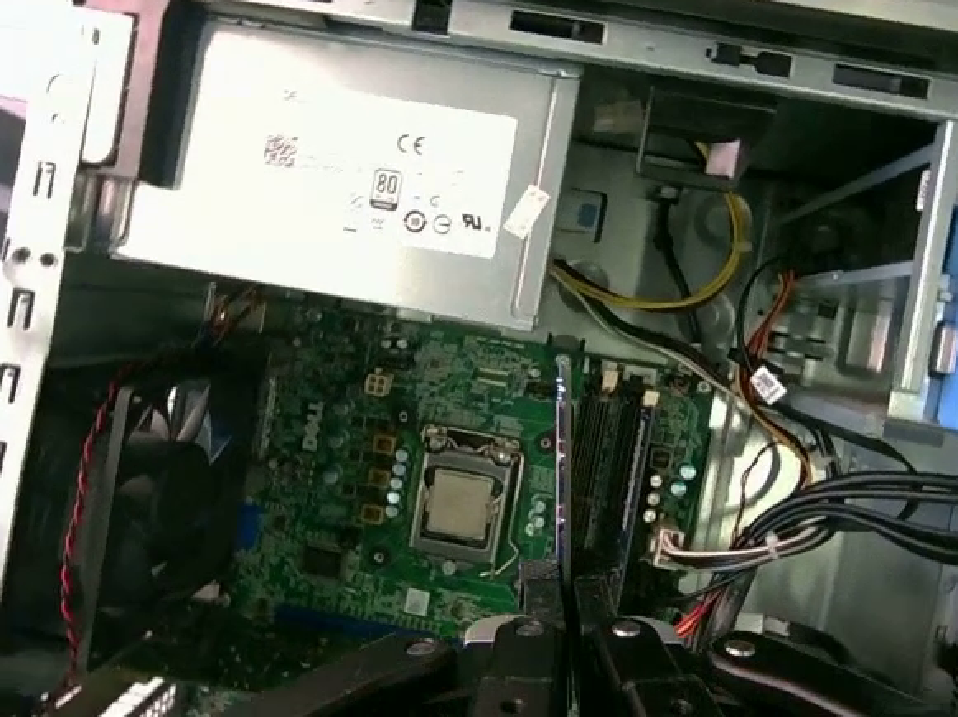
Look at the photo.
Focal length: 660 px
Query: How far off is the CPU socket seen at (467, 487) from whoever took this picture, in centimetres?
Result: about 33cm
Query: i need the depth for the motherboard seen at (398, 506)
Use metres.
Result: about 0.34m
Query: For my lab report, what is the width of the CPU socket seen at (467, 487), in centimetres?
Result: about 5cm
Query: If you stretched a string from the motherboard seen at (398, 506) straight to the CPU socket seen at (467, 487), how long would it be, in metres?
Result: about 0.04m
